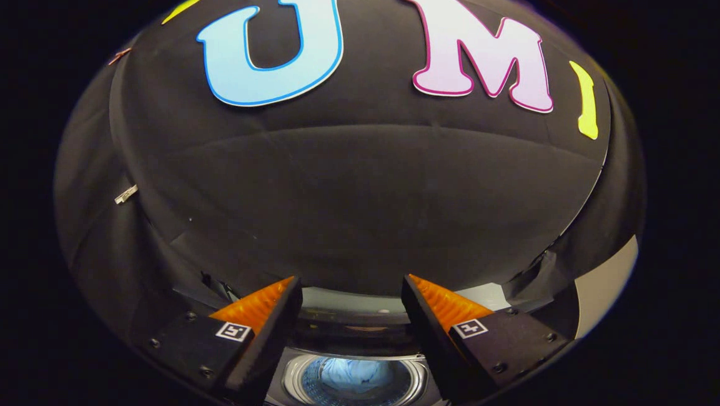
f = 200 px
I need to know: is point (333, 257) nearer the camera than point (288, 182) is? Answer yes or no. No
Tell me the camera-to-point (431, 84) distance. About 28.3 cm
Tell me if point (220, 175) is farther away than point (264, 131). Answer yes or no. Yes
